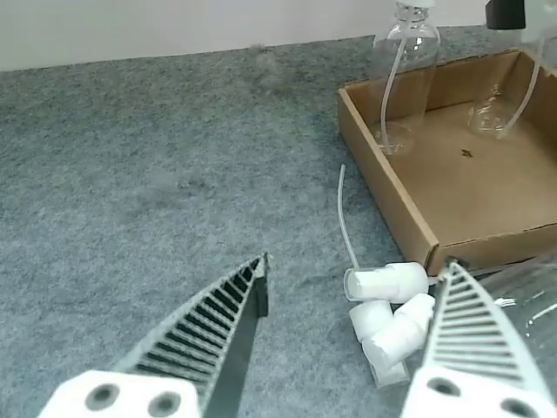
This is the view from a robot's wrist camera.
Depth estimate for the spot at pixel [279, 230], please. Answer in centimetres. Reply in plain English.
Along the camera's viewing axis, the spot at pixel [279, 230] is 27.4 cm out.
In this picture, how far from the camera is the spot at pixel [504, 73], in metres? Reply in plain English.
Along the camera's viewing axis, the spot at pixel [504, 73] is 0.320 m out.
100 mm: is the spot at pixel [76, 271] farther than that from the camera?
Yes
